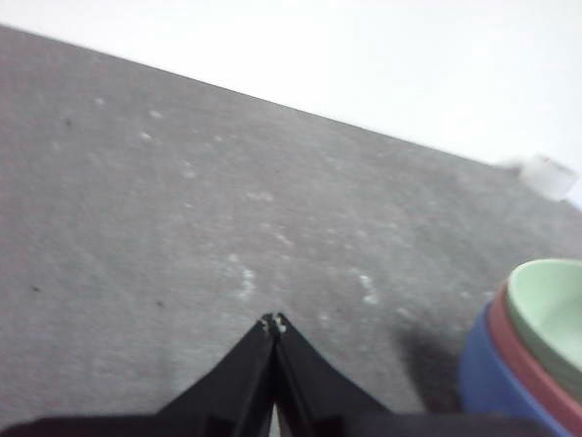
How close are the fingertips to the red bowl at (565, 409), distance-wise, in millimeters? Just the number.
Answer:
173
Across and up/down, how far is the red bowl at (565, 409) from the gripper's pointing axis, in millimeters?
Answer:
right by 141, down by 82
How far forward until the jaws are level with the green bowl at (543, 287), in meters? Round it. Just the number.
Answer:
0.17
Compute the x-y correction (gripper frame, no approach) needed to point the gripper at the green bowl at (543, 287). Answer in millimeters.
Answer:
right by 189, down by 71
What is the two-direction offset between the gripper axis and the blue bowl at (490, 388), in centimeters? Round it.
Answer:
right by 12, down by 10
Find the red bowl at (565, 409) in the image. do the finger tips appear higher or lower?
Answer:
higher
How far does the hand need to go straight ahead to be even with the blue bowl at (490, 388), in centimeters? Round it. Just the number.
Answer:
10
